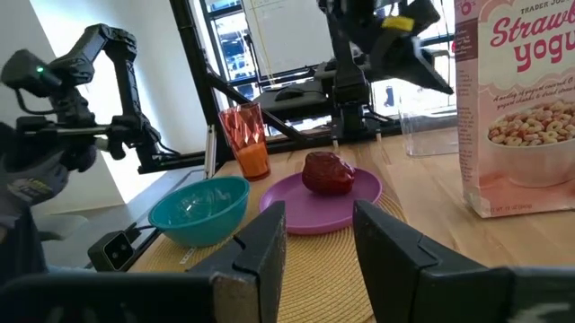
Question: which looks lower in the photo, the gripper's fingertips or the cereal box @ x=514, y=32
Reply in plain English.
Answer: In the photo, the gripper's fingertips appear lower than the cereal box @ x=514, y=32.

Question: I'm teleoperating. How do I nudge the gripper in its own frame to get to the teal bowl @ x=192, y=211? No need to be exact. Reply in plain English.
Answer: The TCP reaches the teal bowl @ x=192, y=211 after a tool-frame translation of 180 mm to the left, 191 mm down and 332 mm forward.

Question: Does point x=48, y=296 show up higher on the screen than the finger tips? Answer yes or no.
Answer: No.

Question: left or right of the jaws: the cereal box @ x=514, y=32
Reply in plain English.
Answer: Looks like right.

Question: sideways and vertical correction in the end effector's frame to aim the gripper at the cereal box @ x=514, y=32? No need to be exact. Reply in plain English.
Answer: Move the gripper 204 mm to the right and 76 mm up.

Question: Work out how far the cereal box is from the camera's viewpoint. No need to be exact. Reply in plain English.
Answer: Its depth is about 282 mm.

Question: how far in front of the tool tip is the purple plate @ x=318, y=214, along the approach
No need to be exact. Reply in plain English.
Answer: About 294 mm, forward only.

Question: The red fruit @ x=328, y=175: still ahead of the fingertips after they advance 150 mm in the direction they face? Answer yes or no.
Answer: Yes

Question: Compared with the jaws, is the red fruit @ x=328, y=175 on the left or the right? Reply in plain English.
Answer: Right, I think.

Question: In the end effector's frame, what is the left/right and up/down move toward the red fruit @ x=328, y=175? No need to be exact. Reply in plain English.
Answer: Aligning the claw with the red fruit @ x=328, y=175 in the end effector's frame takes 43 mm to the right and 124 mm down.

